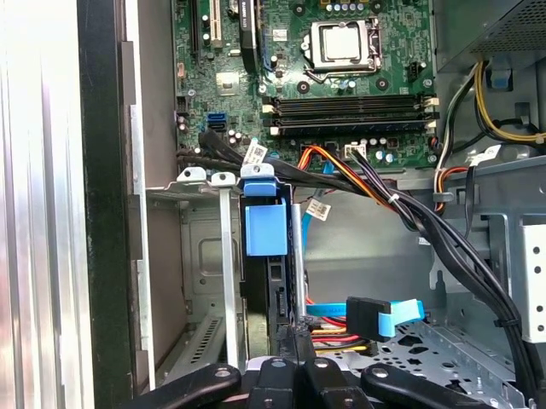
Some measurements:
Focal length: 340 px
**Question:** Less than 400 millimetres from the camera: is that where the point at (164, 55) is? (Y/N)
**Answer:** Y

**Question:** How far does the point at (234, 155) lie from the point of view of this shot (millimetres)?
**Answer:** roughly 254 millimetres

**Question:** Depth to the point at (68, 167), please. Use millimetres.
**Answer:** roughly 333 millimetres

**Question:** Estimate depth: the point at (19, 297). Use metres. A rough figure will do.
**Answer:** roughly 0.33 metres

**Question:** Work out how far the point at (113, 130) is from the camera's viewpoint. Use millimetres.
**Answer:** roughly 158 millimetres

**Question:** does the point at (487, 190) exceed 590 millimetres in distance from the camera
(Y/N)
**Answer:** N

